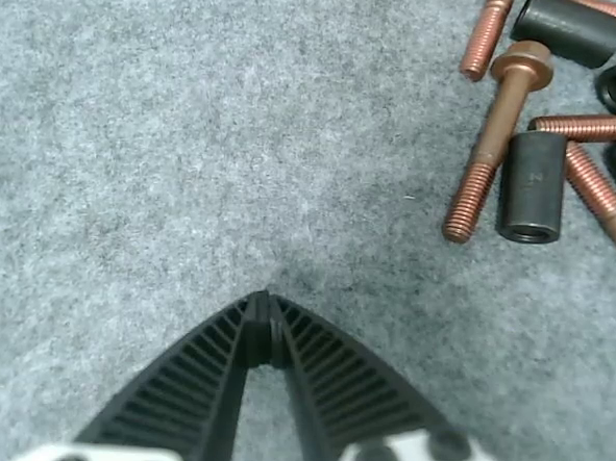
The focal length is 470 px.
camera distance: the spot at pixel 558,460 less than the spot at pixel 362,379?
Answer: No.
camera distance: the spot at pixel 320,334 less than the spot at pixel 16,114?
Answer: Yes.
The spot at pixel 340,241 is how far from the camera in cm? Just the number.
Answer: 16.1
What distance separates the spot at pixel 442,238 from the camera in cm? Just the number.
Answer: 16.2
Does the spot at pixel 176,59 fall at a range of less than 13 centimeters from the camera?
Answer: No.
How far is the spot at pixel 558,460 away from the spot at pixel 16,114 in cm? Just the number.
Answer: 21.6
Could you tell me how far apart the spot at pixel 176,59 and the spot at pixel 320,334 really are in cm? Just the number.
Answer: 12.7
